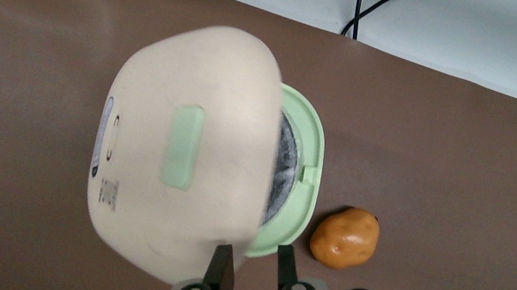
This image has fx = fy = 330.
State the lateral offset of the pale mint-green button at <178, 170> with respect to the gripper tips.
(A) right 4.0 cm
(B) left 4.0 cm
B

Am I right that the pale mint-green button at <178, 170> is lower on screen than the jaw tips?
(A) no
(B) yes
A

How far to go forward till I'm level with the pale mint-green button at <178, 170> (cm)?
1.2 cm

